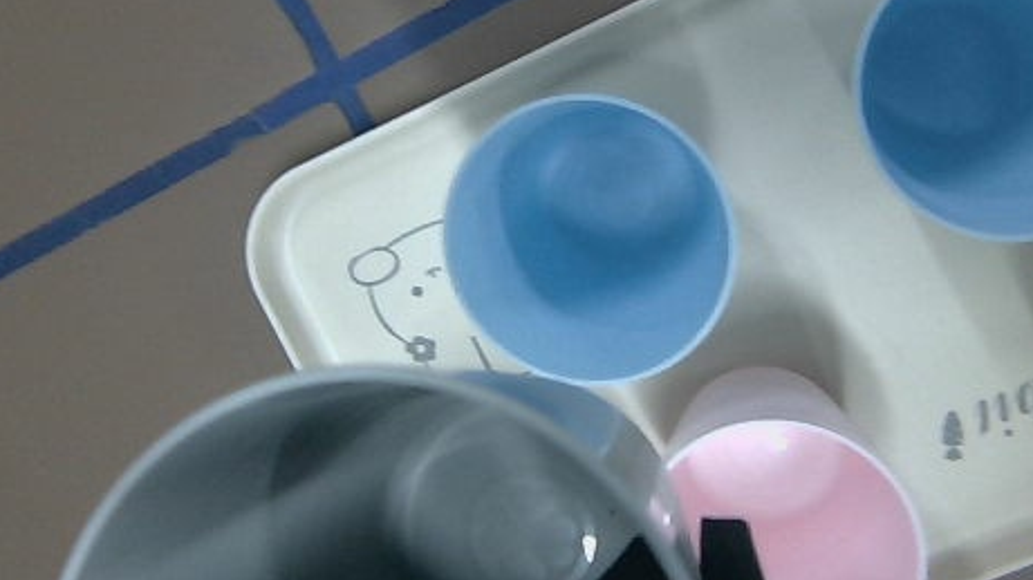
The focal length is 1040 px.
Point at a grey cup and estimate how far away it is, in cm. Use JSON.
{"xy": [323, 567], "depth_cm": 18.4}
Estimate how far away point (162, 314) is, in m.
0.373
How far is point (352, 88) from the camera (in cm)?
35.4
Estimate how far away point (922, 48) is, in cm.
32.5
